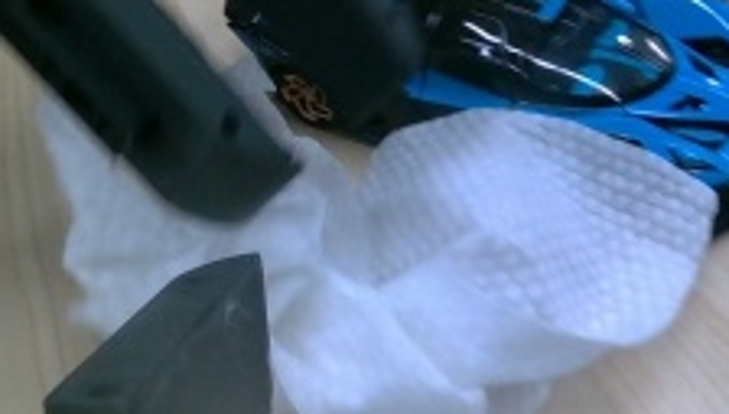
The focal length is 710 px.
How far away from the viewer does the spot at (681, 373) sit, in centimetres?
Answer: 14.1 centimetres
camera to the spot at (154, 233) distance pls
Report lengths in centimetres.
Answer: 15.0 centimetres
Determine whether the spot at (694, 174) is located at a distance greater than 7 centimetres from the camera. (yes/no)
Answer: Yes
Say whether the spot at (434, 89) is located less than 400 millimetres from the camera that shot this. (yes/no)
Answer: Yes
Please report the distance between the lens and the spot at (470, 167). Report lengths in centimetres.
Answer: 14.6 centimetres
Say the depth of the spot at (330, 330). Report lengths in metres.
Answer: 0.124 metres
